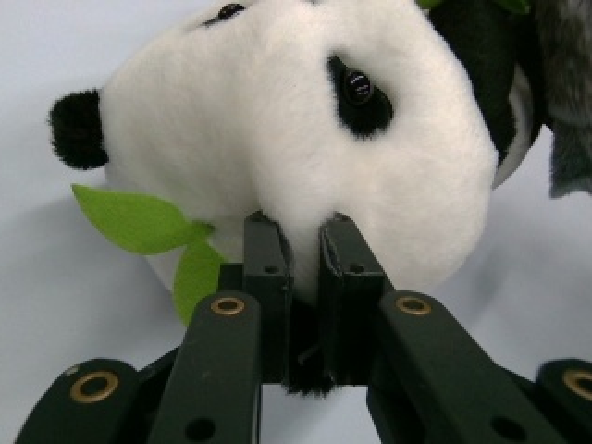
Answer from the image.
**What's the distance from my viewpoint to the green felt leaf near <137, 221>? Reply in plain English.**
The green felt leaf near <137, 221> has a depth from the camera of 12.9 centimeters.

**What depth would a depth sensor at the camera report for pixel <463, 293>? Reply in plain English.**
The z-distance from the camera to pixel <463, 293> is 26.3 centimeters.

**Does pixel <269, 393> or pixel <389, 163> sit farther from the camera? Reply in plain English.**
Comparing pixel <389, 163> and pixel <269, 393>, the more distant object is pixel <269, 393>.

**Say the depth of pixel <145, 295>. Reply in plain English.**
Relative to the camera, pixel <145, 295> sits at a depth of 16.3 centimeters.

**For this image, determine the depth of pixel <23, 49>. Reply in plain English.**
From the lens, pixel <23, 49> is about 19.1 centimeters away.

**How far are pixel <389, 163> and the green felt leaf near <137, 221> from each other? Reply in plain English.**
The distance separating pixel <389, 163> and the green felt leaf near <137, 221> is roughly 8.1 centimeters.

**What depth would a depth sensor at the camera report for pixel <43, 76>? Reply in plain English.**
In camera coordinates, pixel <43, 76> has a depth of 18.9 centimeters.

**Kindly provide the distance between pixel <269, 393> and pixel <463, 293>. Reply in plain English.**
Pixel <463, 293> lies at a distance from pixel <269, 393> of about 15.3 centimeters.

